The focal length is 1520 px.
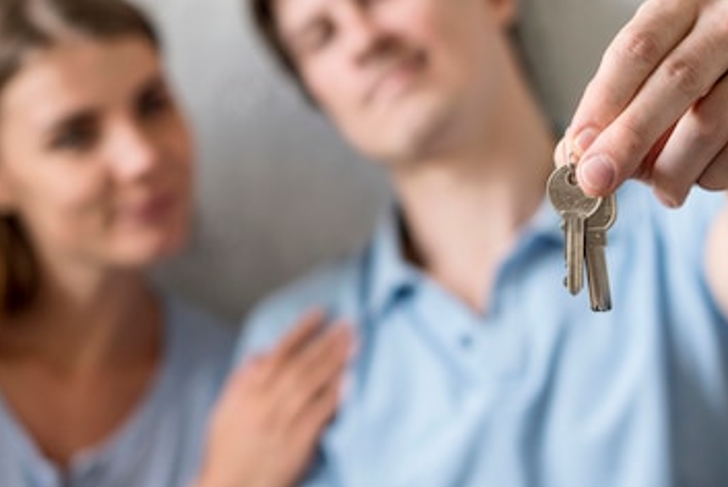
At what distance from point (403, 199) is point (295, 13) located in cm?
14

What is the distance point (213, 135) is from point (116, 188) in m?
0.15

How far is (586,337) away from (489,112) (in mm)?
154

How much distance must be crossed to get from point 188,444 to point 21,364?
134 mm

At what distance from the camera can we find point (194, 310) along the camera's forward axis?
1.11 m

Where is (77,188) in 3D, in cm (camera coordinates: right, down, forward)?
(-19, -4, 100)

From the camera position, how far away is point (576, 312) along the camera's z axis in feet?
2.98

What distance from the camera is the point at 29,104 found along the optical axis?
1005mm

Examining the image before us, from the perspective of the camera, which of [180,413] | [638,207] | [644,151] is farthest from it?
[180,413]

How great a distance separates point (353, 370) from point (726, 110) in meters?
0.47

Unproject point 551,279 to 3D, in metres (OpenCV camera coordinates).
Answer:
(0.11, 0.02, 0.92)

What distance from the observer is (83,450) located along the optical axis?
1.04 metres

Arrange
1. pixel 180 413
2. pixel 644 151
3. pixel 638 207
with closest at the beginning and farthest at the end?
pixel 644 151 → pixel 638 207 → pixel 180 413

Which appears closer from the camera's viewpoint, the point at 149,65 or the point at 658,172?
the point at 658,172

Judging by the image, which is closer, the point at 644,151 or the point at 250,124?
the point at 644,151

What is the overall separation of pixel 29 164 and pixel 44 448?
0.20 meters

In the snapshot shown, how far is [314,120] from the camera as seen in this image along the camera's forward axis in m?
1.12

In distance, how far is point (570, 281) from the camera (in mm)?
520

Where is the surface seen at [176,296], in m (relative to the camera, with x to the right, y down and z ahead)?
(-0.14, 0.04, 1.17)

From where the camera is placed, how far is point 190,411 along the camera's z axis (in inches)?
41.8

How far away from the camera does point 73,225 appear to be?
1.01 m

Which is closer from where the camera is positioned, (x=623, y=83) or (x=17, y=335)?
(x=623, y=83)

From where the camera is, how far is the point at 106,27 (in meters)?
1.02
